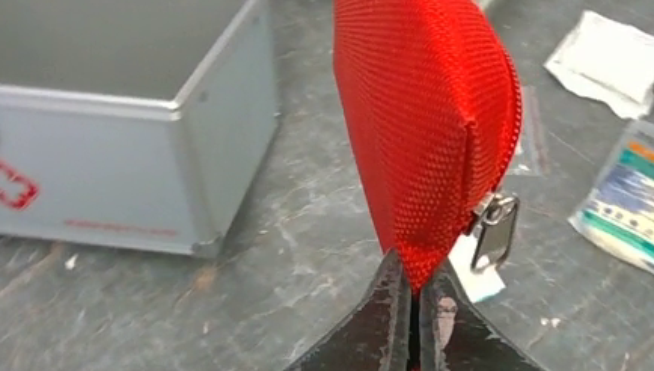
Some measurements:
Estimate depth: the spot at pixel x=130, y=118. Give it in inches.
The camera is 14.3 inches from the spot at pixel x=130, y=118.
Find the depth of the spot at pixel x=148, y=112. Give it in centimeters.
I'd say 35.8 centimeters.
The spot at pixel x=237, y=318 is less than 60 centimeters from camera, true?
Yes.
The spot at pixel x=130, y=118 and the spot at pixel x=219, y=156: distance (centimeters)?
My estimate is 6.7 centimeters.
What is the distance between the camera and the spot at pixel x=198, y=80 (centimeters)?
Depth: 37.2 centimeters.
